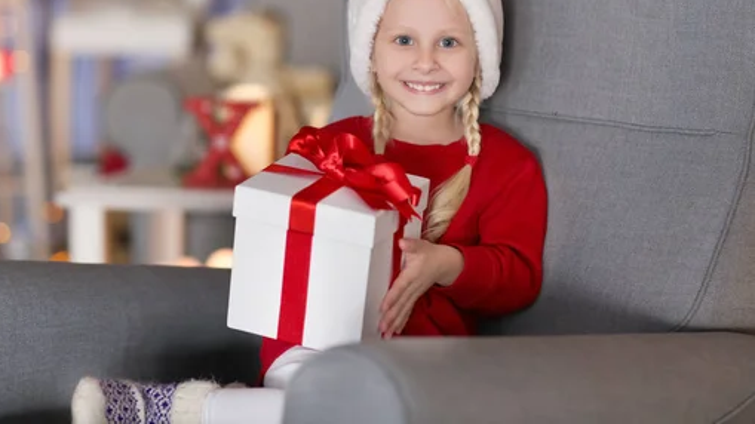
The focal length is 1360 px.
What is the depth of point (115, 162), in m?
2.977
